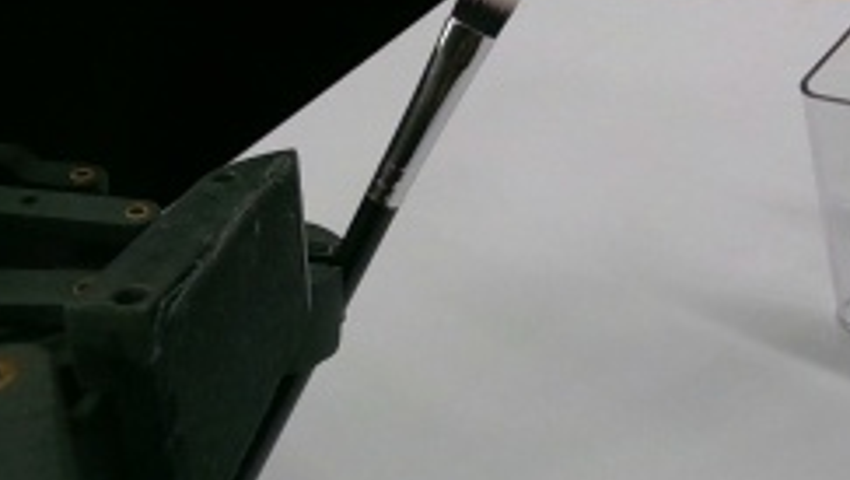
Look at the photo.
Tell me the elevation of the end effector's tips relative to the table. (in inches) ~6.1 inches
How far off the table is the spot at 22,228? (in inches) ~6.3 inches
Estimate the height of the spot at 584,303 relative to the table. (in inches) ~0.0 inches
